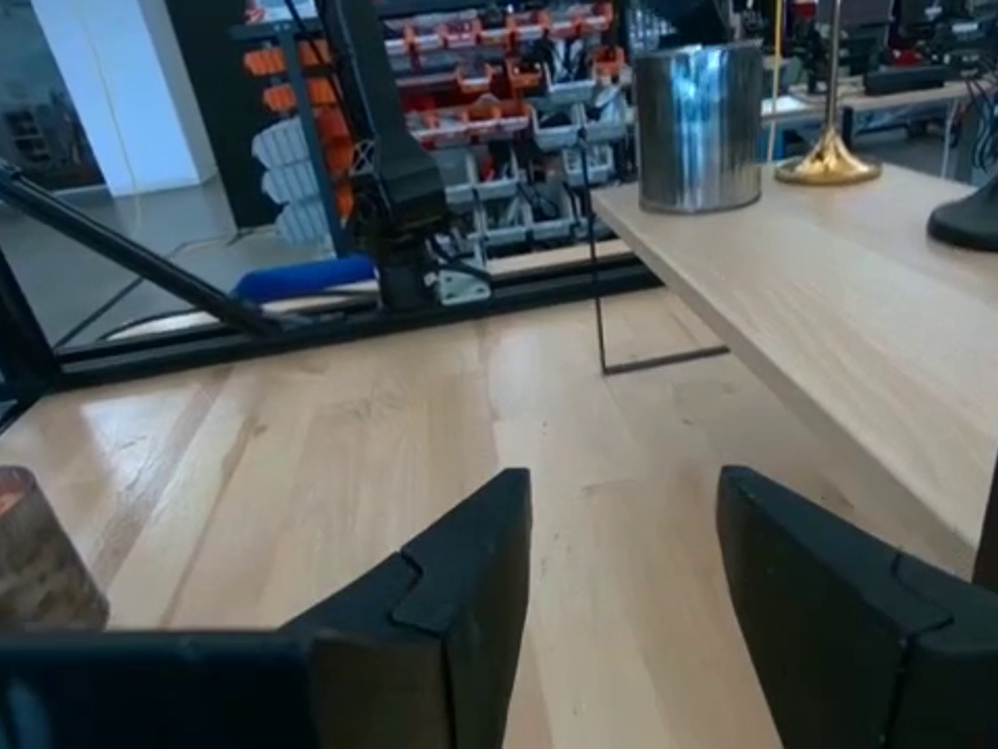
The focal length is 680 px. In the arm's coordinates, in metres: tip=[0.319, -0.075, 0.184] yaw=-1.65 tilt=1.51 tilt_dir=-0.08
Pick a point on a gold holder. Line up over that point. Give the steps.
Gold holder: pixel (830, 167)
Going straight down, the gripper lands: below the picture
Gap right in the picture ≈ 0.166 m
Gap up in the picture ≈ 0.361 m
Picture right, in the arm's axes = (cos(yaw), sin(yaw)) = (cos(-1.65), sin(-1.65)) = (-0.079, -0.997)
Picture up, in the arm's axes = (-sin(yaw), cos(yaw)) = (0.997, -0.079)
Move = gap right × picture right + gap up × picture up = 0.166 × (-0.079, -0.997) + 0.361 × (0.997, -0.079) = (0.347, -0.194) m
Target = tip + move = (0.319, -0.075) + (0.347, -0.194) = (0.666, -0.269) m
Length of the move = √(0.347² + (-0.194)²) = 0.398 m
Lined up to begin with (within 0.02 m)? 0.398 ≥ 0.02, so no
